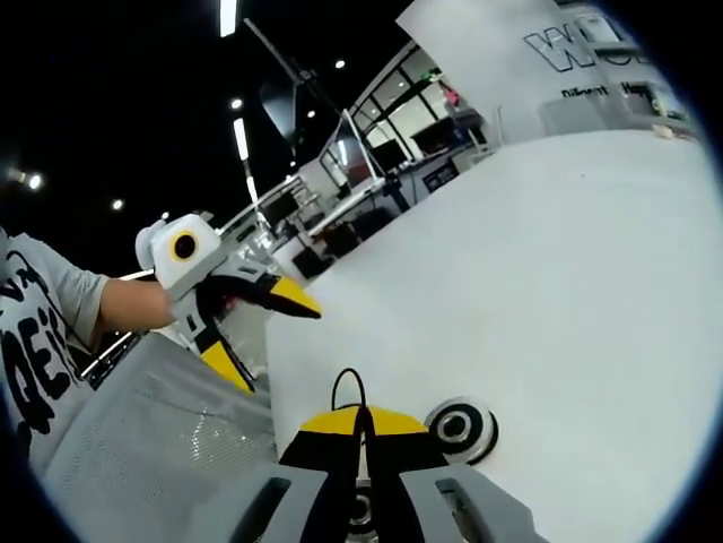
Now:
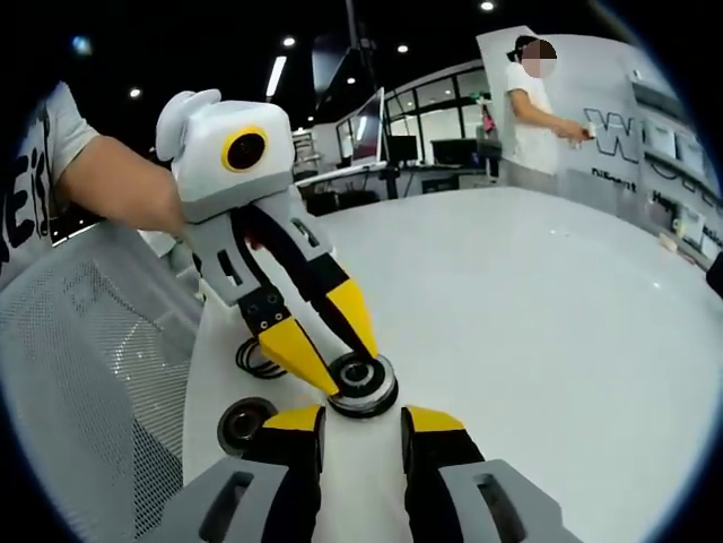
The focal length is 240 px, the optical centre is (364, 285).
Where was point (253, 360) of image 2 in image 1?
hidden
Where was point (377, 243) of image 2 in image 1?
[409, 263]
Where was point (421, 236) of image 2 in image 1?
[448, 238]
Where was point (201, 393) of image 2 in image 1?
hidden
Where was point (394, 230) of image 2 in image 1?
[419, 242]
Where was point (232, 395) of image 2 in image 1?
hidden
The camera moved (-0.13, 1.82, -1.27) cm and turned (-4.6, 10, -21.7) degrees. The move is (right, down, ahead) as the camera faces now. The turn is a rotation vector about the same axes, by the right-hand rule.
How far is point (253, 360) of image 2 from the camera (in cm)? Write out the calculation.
In image 1: hidden, so can't triangulate
Depth ≈ 16.9 cm
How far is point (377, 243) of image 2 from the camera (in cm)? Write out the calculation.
In image 1: (409, 263)
Lens distortion: small
Corrected for the turn = (409, 263) rotated by (4.6, -10, 21.7) degrees = (376, 255)
Shift in y = 255 − 243 = 12 px
Pixels from centre = 255 − 285 = -30 px
Depth = (focal length × move down − pixels from centre × move ahead) / shift = (240 × 1.82 − (-30) × (-1.27)) / 12 = (436.8 − 38.1) / 12 = 398.7 / 12 = 33.2 cm
